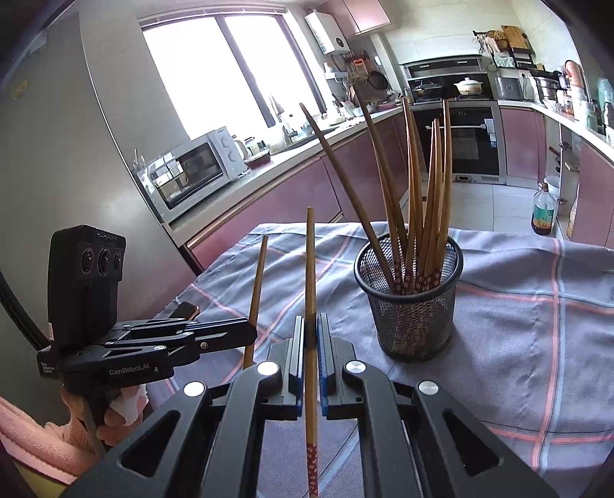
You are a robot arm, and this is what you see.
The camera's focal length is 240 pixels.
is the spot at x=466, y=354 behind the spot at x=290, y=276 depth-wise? No
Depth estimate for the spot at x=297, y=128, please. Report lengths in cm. 154.4
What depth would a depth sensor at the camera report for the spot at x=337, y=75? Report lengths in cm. 175.1
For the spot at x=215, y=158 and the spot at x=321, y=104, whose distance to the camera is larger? spot at x=321, y=104
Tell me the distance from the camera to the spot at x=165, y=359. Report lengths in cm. 11.0
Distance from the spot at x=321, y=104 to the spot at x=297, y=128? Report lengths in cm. 76.5
